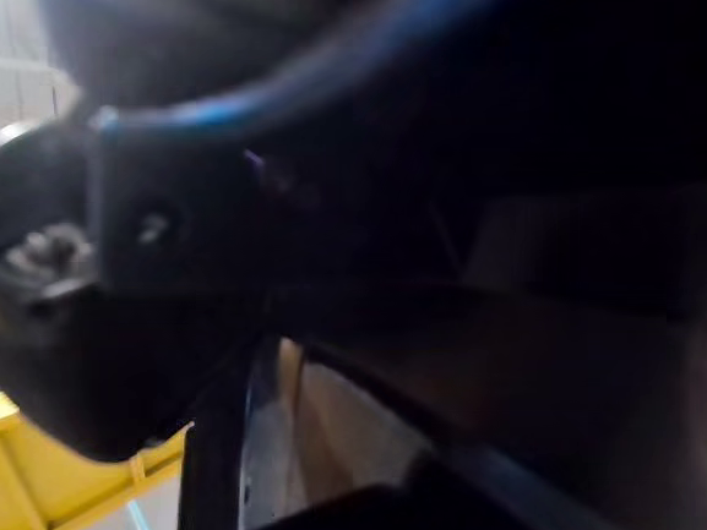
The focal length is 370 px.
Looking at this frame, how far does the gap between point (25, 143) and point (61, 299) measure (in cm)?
2.2

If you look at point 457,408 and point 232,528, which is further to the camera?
point 232,528

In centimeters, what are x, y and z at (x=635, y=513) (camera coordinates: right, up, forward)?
(3.3, -2.9, 4.1)

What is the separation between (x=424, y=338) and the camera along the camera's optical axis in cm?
5.7

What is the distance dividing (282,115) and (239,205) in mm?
13

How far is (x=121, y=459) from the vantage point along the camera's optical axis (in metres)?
0.06

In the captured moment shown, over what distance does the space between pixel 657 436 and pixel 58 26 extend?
0.293 feet

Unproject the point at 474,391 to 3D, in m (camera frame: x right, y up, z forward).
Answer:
(0.017, -0.018, 0.051)

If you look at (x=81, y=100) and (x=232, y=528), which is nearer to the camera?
(x=81, y=100)

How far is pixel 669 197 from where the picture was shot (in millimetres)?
46

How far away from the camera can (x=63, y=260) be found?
53 mm

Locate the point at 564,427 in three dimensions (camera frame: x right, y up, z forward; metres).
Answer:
(0.028, -0.021, 0.047)

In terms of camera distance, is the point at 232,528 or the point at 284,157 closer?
the point at 284,157

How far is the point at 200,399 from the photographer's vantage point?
2.48 inches

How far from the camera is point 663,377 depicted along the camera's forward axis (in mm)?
44

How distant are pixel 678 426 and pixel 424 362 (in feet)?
0.10

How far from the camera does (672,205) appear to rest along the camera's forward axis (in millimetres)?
45

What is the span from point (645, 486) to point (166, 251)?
6.6 centimetres

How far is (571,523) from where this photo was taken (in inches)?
1.66

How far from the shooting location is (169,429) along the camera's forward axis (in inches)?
2.46
